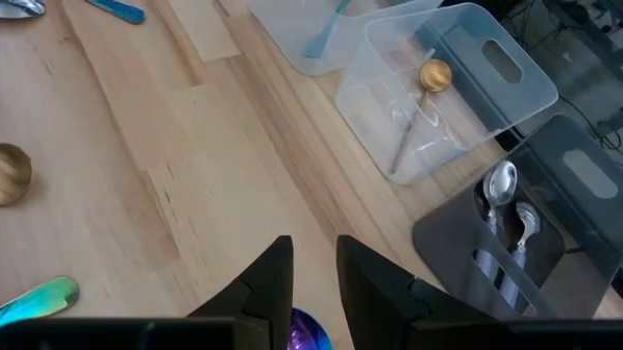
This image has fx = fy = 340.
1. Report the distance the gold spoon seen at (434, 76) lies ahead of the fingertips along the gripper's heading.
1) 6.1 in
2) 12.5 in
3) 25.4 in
2) 12.5 in
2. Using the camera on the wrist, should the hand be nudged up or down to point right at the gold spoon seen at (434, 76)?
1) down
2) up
2) up
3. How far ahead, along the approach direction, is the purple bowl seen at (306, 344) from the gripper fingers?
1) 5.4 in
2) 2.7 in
2) 2.7 in
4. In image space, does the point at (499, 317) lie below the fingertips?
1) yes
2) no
1) yes
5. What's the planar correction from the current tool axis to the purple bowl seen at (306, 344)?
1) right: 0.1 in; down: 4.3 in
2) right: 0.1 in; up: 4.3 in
1) right: 0.1 in; down: 4.3 in
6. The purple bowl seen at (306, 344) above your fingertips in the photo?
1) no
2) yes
1) no
